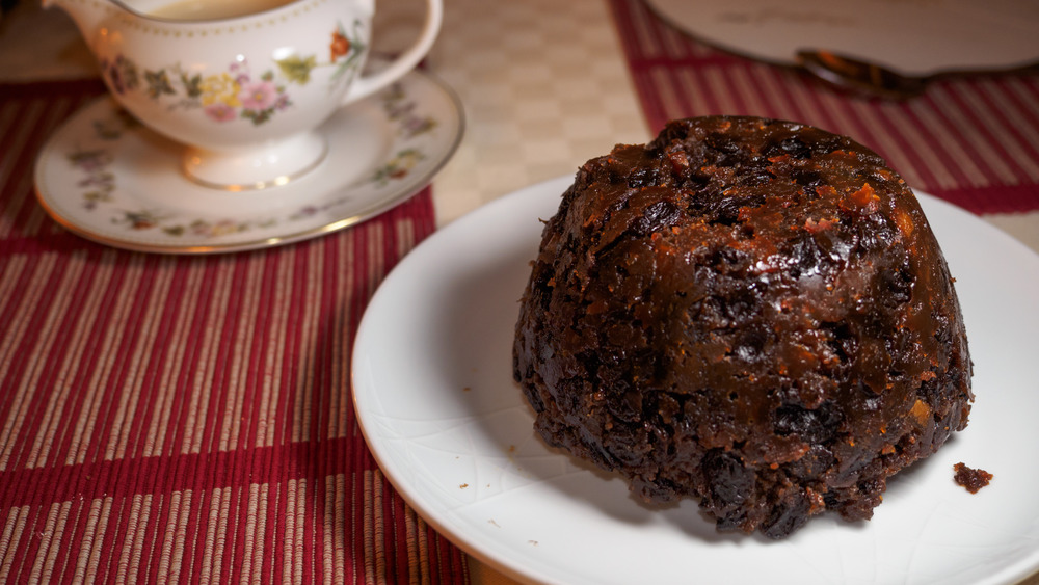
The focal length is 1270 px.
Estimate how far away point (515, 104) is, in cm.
54.7
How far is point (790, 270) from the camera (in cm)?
32.6
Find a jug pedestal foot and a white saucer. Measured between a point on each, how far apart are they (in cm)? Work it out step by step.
Jug pedestal foot: at (256, 163), depth ~ 48.2 cm
White saucer: at (207, 220), depth ~ 45.9 cm
Difference across the image ~ 2.6 cm
Depth difference = 48.2 - 45.9 = 2.3 cm
Total distance = sqrt(difference across the image**2 + depth difference**2) = sqrt(2.6**2 + 2.3**2) = 3.5 cm
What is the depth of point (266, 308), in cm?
43.0
